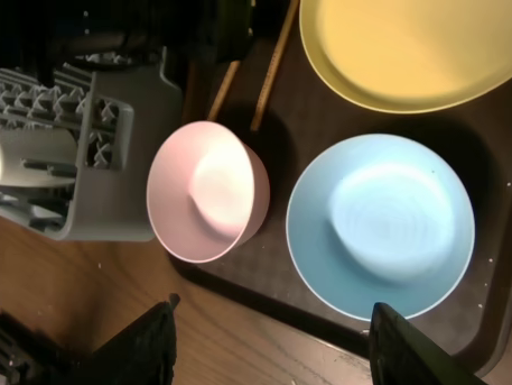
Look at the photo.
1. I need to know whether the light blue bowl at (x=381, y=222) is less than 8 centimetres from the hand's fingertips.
no
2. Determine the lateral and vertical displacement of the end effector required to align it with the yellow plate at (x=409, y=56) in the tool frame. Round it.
right: 10 centimetres / up: 6 centimetres
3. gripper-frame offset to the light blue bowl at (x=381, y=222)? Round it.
right: 8 centimetres / down: 6 centimetres / forward: 17 centimetres
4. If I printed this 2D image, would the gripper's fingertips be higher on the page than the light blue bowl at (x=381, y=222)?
no
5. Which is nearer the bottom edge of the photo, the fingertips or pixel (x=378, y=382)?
pixel (x=378, y=382)
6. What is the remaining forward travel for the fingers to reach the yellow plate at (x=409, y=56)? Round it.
22 centimetres
